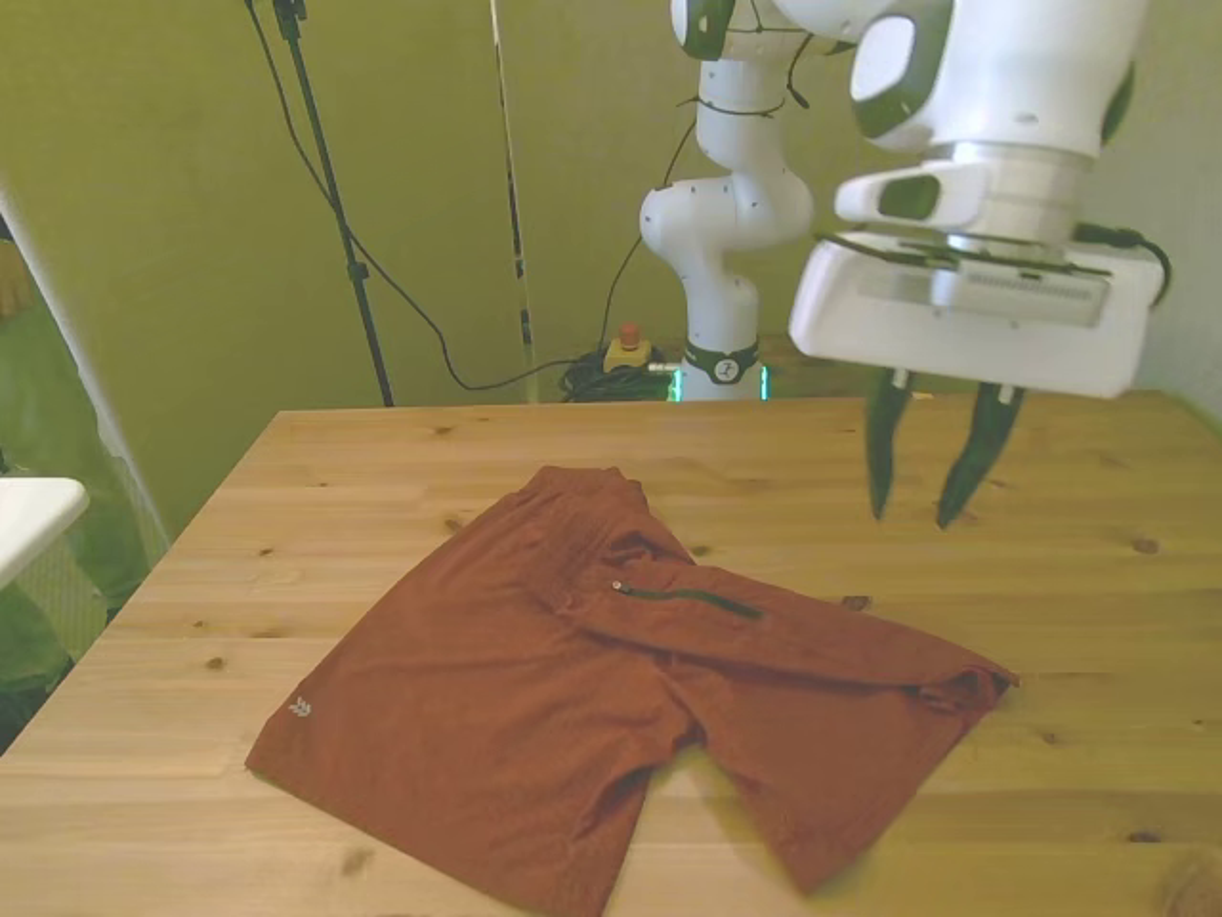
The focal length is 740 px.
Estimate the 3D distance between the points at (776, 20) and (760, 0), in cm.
3.0
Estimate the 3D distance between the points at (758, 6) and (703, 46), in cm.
6.6
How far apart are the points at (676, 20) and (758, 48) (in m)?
0.091
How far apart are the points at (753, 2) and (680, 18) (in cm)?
7.7
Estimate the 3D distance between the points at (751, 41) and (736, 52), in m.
0.021
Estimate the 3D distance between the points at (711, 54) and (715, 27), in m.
0.033
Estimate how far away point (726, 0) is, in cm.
72.9
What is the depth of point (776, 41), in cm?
77.3
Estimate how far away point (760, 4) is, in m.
0.737
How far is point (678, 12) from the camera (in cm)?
77.1
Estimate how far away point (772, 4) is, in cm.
73.5
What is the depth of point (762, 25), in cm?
75.7
